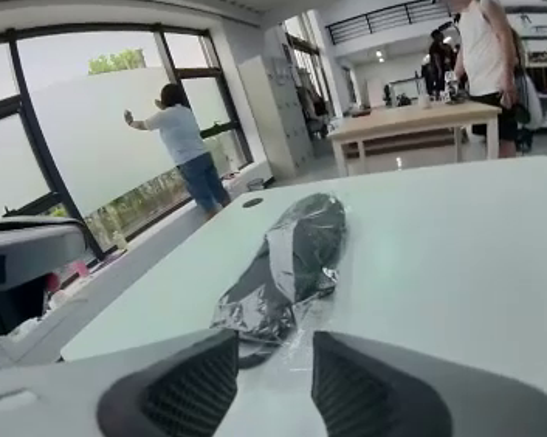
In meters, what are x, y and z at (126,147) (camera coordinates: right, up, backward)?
(-1.493, 0.716, -2.092)

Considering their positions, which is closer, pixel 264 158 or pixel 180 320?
pixel 180 320

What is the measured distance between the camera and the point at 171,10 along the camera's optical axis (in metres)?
2.121

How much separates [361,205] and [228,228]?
0.287 m

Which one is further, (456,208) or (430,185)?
(430,185)

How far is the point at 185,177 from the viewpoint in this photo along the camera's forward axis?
228.1 centimetres

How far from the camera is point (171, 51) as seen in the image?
8.340 feet

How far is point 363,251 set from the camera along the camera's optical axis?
0.302 meters

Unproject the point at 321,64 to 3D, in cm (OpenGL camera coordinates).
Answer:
(120.9, 389.2, -520.7)

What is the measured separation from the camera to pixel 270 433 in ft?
0.457

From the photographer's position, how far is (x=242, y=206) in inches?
24.22

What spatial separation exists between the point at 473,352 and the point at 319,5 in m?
4.697

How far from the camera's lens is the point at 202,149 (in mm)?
2245

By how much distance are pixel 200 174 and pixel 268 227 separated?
2027 mm

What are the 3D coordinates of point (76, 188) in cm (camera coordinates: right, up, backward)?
(-171.7, 26.4, -167.9)

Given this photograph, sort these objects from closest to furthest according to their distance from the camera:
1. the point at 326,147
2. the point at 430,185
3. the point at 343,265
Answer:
the point at 343,265, the point at 430,185, the point at 326,147

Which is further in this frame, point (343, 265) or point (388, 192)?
point (388, 192)

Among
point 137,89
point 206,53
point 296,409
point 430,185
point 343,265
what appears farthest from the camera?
point 206,53

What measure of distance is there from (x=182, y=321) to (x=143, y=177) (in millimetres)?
2402

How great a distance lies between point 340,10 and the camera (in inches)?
186.01

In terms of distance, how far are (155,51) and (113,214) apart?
205.1cm

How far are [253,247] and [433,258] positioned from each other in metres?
0.278

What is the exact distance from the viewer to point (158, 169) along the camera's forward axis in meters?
2.414
